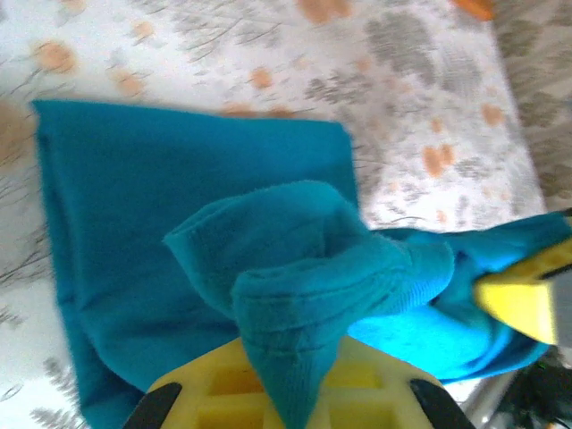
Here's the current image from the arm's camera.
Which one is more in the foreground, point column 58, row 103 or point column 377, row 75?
point column 58, row 103

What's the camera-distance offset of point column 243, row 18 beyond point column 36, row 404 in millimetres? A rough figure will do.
118

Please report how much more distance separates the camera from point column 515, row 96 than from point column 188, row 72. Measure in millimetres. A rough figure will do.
435

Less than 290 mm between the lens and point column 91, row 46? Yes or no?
Yes

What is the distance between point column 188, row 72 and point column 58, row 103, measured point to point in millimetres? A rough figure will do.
85

